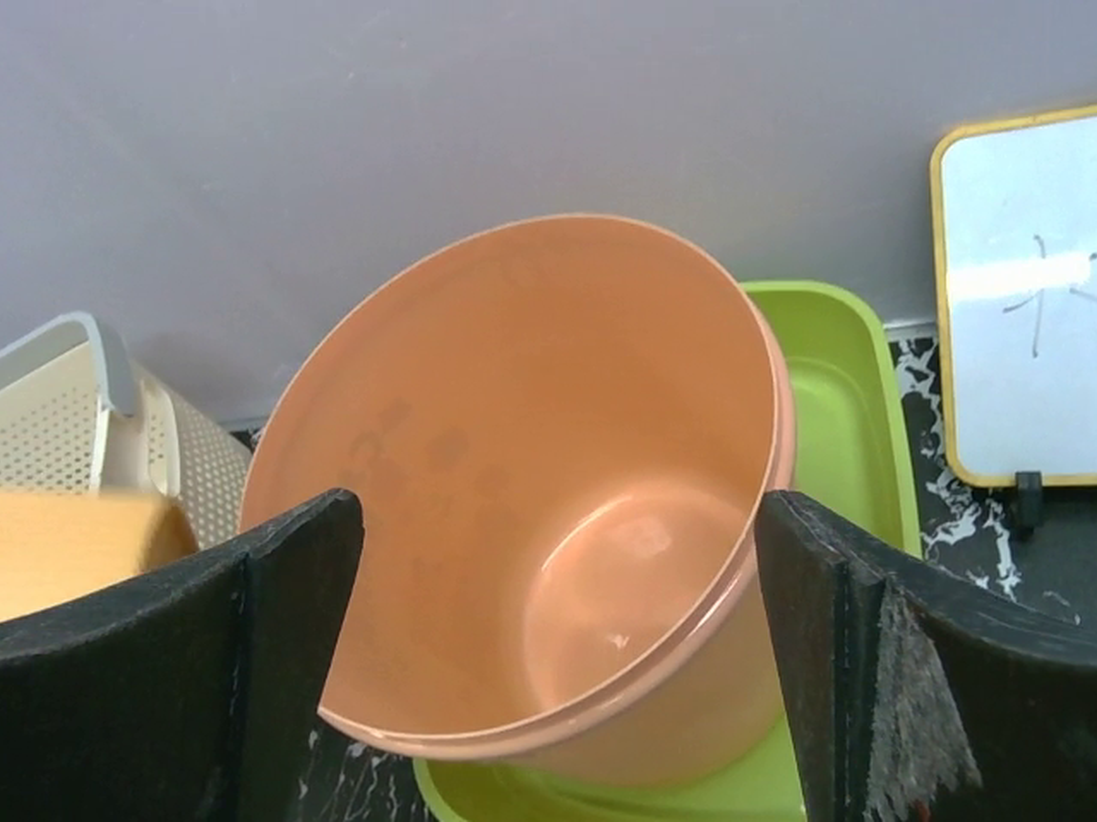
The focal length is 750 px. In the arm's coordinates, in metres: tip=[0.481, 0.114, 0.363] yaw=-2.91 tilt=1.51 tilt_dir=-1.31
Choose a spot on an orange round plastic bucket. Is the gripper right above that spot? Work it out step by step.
Orange round plastic bucket: at (539, 401)
Spot straight below the gripper: (690, 661)
Gap right in the image ≈ -0.101 m
Gap up in the image ≈ 0.198 m
Image right, in the arm's axes = (cos(yaw), sin(yaw)) = (cos(-2.91), sin(-2.91)) = (-0.973, -0.230)
Image up, in the arm's axes = (-sin(yaw), cos(yaw)) = (0.230, -0.973)
Move = gap right × image right + gap up × image up = -0.101 × (-0.973, -0.230) + 0.198 × (0.230, -0.973) = (0.144, -0.169) m
Target = tip + move = (0.481, 0.114) + (0.144, -0.169) = (0.625, -0.055) m
Length of the move = √(0.144² + (-0.169)²) = 0.222 m
Lined up (within 0.02 m)? 0.222 ≥ 0.02, so no
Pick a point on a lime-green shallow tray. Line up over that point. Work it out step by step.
Lime-green shallow tray: at (856, 475)
Spot straight below the gripper: (690, 661)
Gap right in the image ≈ 0.070 m
Gap up in the image ≈ 0.184 m
Image right, in the arm's axes = (cos(yaw), sin(yaw)) = (cos(-2.91), sin(-2.91)) = (-0.973, -0.230)
Image up, in the arm's axes = (-sin(yaw), cos(yaw)) = (0.230, -0.973)
Move = gap right × image right + gap up × image up = 0.070 × (-0.973, -0.230) + 0.184 × (0.230, -0.973) = (-0.026, -0.195) m
Target = tip + move = (0.481, 0.114) + (-0.026, -0.195) = (0.455, -0.081) m
Length of the move = √((-0.026)² + (-0.195)²) = 0.197 m
Lined up to begin with (within 0.02 m)? 0.197 ≥ 0.02, so no
